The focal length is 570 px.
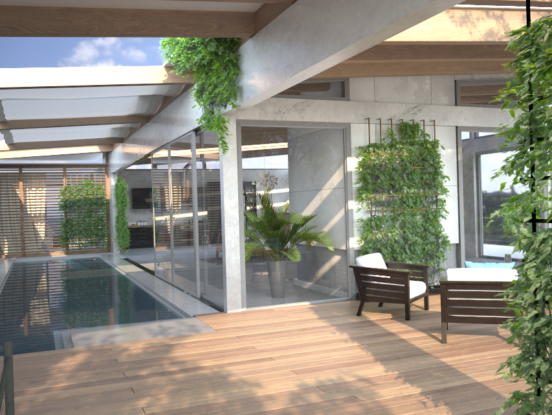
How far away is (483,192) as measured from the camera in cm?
965

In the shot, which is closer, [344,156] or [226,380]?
[226,380]

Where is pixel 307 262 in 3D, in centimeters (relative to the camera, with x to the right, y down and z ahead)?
(46, 80, 839)

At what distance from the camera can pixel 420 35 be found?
6400mm

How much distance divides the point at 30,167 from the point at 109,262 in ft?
16.9

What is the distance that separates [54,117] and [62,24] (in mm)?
6696

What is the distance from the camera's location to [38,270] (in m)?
15.3

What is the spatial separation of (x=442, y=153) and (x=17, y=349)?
22.2 feet

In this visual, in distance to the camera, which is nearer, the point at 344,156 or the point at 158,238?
the point at 344,156

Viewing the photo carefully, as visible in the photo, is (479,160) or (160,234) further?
(160,234)

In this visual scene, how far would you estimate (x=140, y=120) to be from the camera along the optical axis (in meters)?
12.8

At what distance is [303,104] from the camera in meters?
8.31

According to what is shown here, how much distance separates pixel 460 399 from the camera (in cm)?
418

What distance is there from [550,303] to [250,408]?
7.16 feet

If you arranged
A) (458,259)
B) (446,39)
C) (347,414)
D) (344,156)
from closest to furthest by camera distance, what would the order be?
1. (347,414)
2. (446,39)
3. (344,156)
4. (458,259)

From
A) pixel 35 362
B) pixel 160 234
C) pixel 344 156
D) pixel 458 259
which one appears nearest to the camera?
pixel 35 362

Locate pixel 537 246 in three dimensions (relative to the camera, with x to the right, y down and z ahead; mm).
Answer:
(1354, 200, 2986)

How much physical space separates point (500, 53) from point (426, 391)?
5.38 metres

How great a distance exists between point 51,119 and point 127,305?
201 inches

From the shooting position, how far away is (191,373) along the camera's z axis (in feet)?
16.5

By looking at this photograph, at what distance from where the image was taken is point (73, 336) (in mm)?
6644

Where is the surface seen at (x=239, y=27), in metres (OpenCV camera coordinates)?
(-0.42, -2.04, 6.53)

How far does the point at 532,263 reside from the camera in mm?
2970
